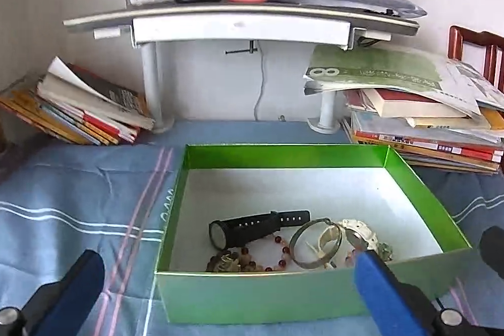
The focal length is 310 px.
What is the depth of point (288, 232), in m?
0.339
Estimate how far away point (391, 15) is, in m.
0.313
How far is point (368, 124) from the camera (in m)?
0.421
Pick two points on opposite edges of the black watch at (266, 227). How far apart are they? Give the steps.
True span ≈ 11.2 cm
Edge pixels: (209, 236), (308, 221)
Span in pixels = √((308 − 209)² + (236 − 221)²) = 100 px
